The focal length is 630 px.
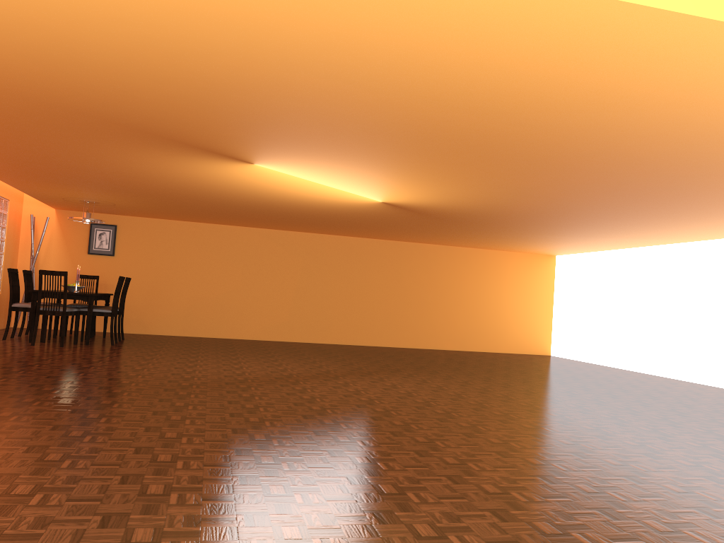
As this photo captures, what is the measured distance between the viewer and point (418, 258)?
10229 millimetres

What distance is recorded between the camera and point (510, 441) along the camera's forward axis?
3.39 m

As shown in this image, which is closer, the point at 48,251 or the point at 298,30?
the point at 298,30

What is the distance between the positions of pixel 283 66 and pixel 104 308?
5322 millimetres

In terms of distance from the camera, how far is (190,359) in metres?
6.30

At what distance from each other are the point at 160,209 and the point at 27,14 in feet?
19.4

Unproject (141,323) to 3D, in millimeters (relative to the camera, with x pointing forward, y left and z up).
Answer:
(9200, 3232, -763)

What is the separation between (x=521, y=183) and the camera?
195 inches

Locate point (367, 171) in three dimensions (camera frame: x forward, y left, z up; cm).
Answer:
(489, -4, 78)

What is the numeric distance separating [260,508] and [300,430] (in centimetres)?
126

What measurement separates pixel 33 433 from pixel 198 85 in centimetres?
181

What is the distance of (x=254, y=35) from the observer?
8.11ft

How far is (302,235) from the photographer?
9.80 m

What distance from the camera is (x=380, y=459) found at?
281cm

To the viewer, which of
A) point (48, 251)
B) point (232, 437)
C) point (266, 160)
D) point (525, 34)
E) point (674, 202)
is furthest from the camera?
point (48, 251)

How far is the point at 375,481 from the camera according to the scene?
2.45m

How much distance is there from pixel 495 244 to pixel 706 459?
6582mm

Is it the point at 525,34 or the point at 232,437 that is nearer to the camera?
the point at 525,34

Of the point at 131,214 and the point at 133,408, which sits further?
the point at 131,214

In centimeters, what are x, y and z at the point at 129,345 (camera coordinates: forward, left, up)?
(734, 273, -86)

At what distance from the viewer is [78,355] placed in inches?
234

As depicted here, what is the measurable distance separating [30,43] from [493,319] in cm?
878

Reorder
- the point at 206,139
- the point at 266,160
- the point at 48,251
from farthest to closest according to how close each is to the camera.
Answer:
the point at 48,251 > the point at 266,160 > the point at 206,139
